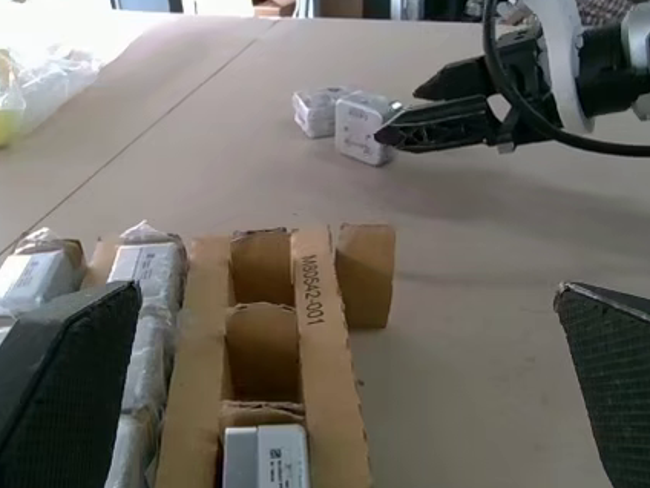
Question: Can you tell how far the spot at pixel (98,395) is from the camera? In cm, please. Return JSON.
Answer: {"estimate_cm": 8}

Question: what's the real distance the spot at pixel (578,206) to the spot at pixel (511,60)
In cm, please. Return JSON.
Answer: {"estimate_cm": 9}

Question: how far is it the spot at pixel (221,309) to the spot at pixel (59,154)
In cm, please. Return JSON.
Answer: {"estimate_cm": 27}

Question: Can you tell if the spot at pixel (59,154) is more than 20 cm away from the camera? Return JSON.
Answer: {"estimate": true}

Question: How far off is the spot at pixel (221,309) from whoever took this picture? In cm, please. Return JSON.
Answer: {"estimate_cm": 22}

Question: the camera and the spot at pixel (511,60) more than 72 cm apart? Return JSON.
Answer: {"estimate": false}

